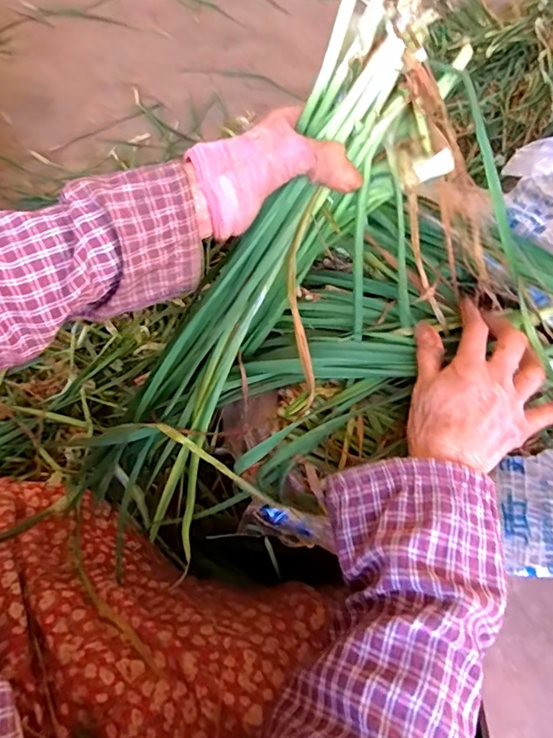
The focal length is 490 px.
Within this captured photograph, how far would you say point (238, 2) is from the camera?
4.097ft

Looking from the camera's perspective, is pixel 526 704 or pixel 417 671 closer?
pixel 417 671

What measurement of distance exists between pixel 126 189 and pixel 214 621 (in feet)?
1.093

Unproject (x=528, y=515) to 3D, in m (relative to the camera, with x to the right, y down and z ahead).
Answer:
(0.183, 0.106, 0.363)

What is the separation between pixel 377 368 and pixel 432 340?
1.92 inches

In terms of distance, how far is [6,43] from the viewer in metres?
1.182

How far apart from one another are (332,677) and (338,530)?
0.281 feet

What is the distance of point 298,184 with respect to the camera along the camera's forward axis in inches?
13.73

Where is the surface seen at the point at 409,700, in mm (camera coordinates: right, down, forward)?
(70, 173, 265)

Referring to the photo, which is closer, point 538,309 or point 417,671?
point 417,671

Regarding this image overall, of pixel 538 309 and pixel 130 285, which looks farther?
pixel 538 309

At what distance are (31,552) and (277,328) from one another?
11.51 inches

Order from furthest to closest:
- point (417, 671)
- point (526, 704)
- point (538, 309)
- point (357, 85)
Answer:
1. point (538, 309)
2. point (526, 704)
3. point (357, 85)
4. point (417, 671)

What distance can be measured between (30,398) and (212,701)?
523 mm

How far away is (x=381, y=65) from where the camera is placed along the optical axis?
12.43 inches

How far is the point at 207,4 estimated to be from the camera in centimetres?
126.2

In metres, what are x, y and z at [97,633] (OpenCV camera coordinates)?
(-0.134, 0.197, 0.370)

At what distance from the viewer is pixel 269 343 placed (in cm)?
42.5

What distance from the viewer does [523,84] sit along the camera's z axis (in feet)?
3.548

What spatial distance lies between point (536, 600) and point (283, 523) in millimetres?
202

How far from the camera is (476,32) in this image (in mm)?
1233

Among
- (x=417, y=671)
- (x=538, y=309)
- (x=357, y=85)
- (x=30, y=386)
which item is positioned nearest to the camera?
(x=417, y=671)

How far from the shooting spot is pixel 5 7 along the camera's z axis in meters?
1.196
